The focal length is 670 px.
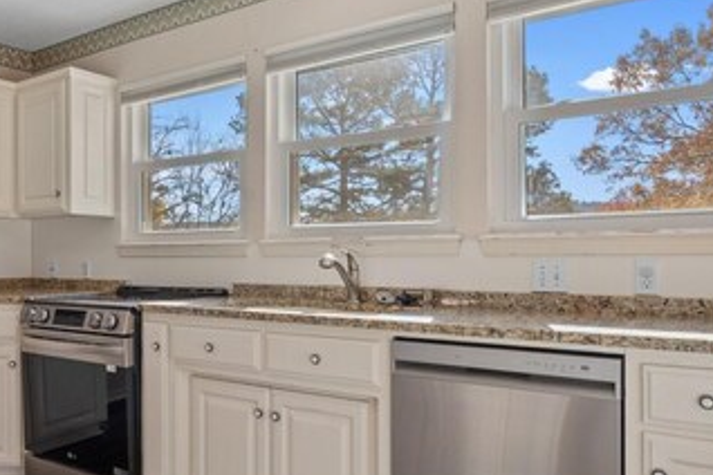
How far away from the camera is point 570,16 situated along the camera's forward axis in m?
2.65

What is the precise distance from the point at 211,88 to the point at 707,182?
7.19 ft

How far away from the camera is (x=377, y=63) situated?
3063mm

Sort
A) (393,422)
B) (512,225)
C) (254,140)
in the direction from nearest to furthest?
(393,422)
(512,225)
(254,140)

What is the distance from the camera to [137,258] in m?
3.61

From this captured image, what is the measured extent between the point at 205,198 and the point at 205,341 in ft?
3.90

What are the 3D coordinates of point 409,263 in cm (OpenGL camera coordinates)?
(19, -11, -280)

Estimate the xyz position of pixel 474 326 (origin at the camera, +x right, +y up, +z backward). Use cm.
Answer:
(32, -26, -198)

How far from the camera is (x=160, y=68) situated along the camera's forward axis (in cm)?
356

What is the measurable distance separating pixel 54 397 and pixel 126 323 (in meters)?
0.64

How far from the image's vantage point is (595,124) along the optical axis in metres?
2.60

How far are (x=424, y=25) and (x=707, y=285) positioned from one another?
1.39 metres

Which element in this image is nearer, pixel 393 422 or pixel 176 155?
pixel 393 422

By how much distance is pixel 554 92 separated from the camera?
2.67 meters

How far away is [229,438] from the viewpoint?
246cm

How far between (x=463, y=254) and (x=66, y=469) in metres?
1.98

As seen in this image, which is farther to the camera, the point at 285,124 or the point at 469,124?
the point at 285,124

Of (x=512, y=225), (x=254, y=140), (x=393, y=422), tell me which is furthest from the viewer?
(x=254, y=140)

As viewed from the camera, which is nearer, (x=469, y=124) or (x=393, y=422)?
(x=393, y=422)

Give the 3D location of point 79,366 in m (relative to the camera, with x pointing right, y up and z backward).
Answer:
(-1.24, -0.58, -2.81)

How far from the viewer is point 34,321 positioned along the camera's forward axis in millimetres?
2990

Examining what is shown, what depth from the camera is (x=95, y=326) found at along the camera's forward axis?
2.75m

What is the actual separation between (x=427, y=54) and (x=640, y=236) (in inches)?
44.3
